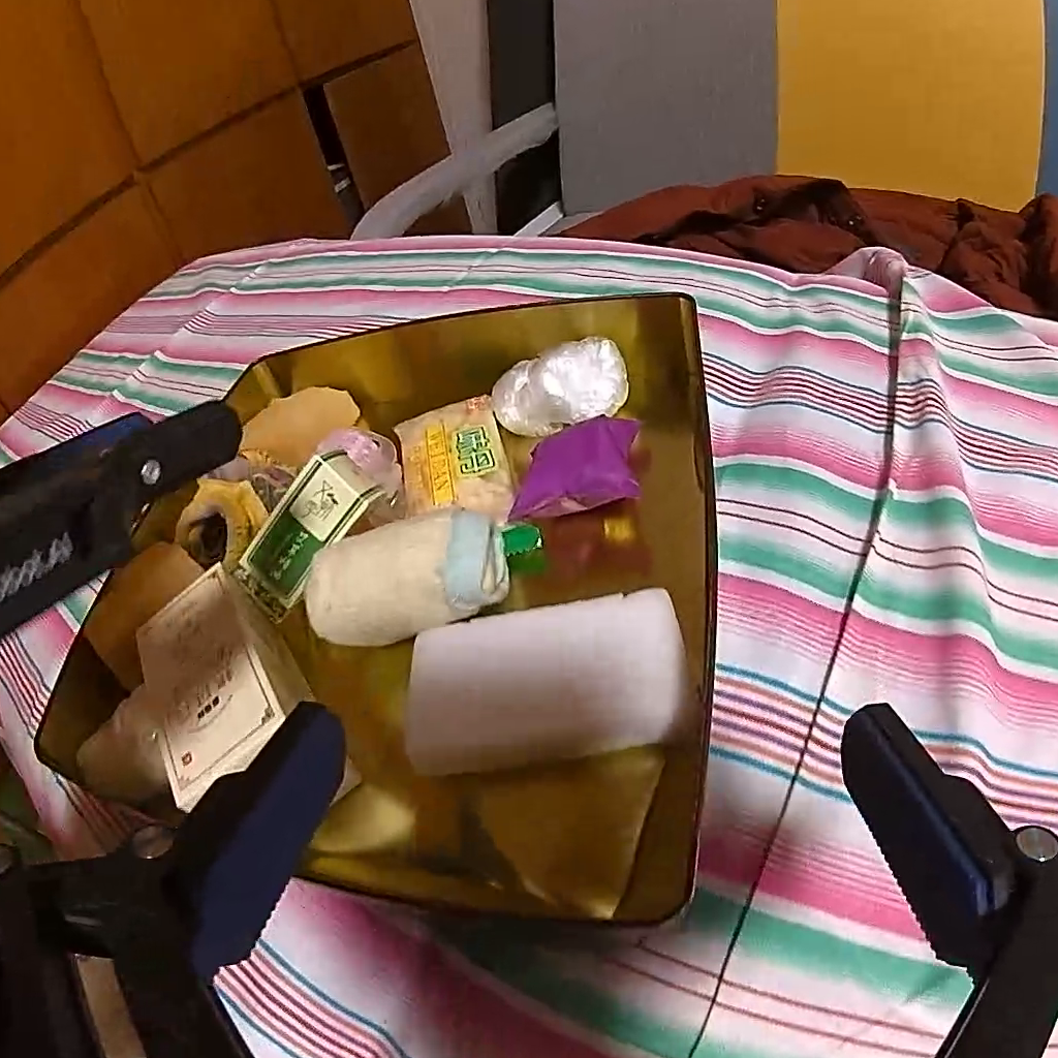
Q1. If the dark red jacket at (1008,236) stays put and the white foam block at (549,680) is nudged so they touch, which way is the white foam block at (549,680) nudged, right or left, as the camera sees it?
A1. right

Q2. Does the yellow snack packet at (456,453) fail to be farther from the lens than the dark red jacket at (1008,236)?
A2. yes

Q3. If the image is covered over from the top downward, is the dark red jacket at (1008,236) hidden before the yellow snack packet at (456,453)?
A3. yes

Q4. Would moving the purple foil sachet at (580,468) leftward in the camera view bring it horizontally closer to the dark red jacket at (1008,236)?
A4. no

Q5. If depth is the z coordinate along the optical axis, pointing away from the lens, is the depth of the dark red jacket at (1008,236) higher than that of the purple foil sachet at (580,468)?
A5. yes

Q6. Towing the white foam block at (549,680) and the yellow snack packet at (456,453) away from the lens together, is the yellow snack packet at (456,453) the trailing one?
A6. no

